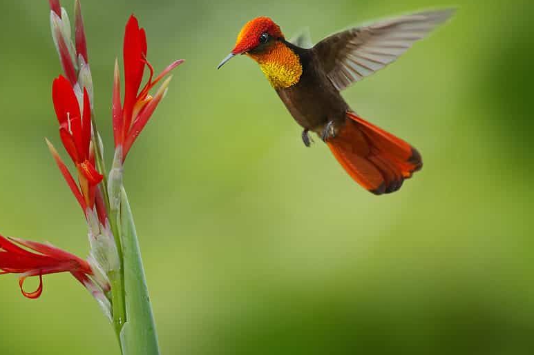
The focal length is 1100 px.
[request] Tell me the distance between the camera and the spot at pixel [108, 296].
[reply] Roughly 13.6 in.
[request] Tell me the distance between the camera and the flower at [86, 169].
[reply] Roughly 12.7 in.
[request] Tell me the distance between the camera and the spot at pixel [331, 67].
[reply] Roughly 16.8 in.
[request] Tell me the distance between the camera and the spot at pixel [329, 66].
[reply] Roughly 16.7 in.
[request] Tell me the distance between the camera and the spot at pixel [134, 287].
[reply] Roughly 13.1 in.
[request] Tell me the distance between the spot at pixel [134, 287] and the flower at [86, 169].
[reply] 1.6 in or so.
